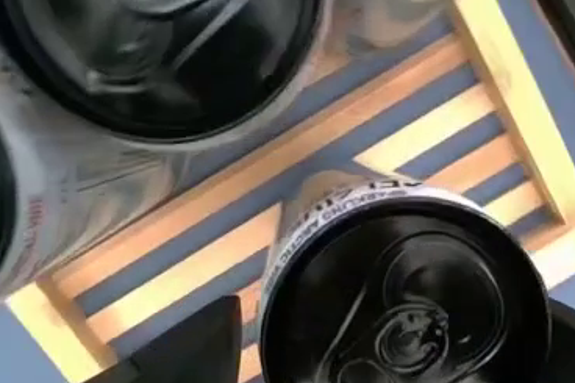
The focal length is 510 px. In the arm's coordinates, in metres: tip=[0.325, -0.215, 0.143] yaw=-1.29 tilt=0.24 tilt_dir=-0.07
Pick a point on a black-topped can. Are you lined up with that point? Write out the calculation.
Black-topped can: pixel (402, 333)
Going straight down, the gripper lands at: (391, 321)
Gap right in the picture ~ -0.001 m
Gap up in the picture ~ 0.003 m
Picture right, in the arm's axes = (cos(yaw), sin(yaw)) = (cos(-1.29), sin(-1.29)) = (0.277, -0.961)
Picture up, in the arm's axes = (-sin(yaw), cos(yaw)) = (0.961, 0.277)
Move = gap right * picture right + gap up * picture up = -0.001 * (0.277, -0.961) + 0.003 * (0.961, 0.277) = (0.003, 0.002) m
Target = tip + move = (0.325, -0.215) + (0.003, 0.002) = (0.328, -0.213) m
Length of the move = sqrt(0.003**2 + 0.002**2) = 0.004 m
Lined up (within 0.02 m)? 0.004 < 0.02, so yes
